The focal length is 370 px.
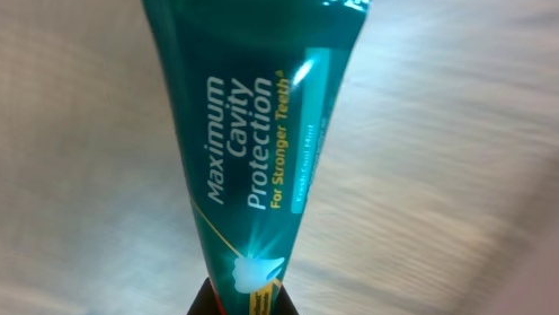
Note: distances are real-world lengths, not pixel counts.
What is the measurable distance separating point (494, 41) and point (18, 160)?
280mm

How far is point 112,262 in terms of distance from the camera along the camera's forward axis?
0.23 metres

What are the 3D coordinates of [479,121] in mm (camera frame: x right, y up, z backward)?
(115, 21, -220)

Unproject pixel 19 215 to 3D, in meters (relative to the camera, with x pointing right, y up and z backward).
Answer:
(-0.163, -0.036, -0.216)

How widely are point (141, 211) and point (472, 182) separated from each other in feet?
0.67

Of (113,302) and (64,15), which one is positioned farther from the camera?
(113,302)

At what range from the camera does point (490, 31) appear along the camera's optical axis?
0.21 metres

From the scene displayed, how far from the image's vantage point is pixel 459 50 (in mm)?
208

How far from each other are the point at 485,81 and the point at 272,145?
202 millimetres

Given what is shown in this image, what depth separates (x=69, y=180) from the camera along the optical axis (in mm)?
212

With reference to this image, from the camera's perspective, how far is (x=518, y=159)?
0.23m

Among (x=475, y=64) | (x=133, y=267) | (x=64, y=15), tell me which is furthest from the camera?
(x=133, y=267)

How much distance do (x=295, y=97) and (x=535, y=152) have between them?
23.1 centimetres

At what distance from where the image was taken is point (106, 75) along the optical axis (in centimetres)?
19.7

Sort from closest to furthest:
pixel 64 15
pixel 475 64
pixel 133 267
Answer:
pixel 64 15 → pixel 475 64 → pixel 133 267

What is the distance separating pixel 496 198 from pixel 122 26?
0.792ft

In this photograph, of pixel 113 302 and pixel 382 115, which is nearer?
pixel 382 115

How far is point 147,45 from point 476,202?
0.22m

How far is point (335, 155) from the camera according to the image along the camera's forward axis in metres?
0.22

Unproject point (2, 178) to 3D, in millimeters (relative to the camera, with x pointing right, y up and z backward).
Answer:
(-169, -13, -209)

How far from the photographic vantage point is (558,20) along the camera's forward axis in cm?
20.8

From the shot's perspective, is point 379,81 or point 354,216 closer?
point 379,81

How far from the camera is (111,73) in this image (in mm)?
197
